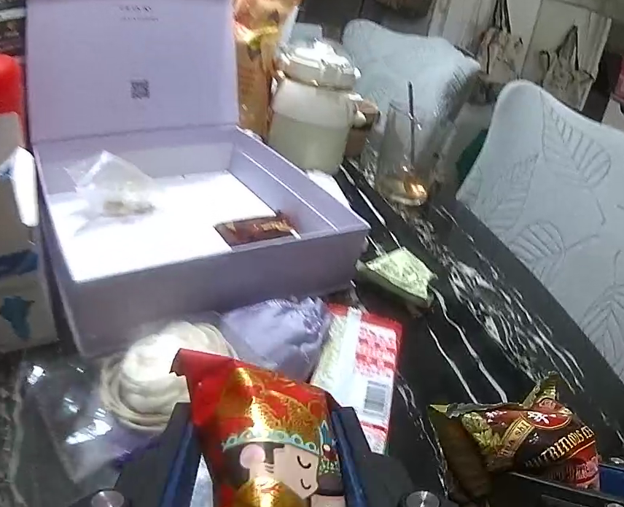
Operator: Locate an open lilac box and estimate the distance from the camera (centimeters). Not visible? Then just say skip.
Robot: column 189, row 217, 40 centimetres
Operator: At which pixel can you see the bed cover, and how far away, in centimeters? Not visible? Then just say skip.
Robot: skip
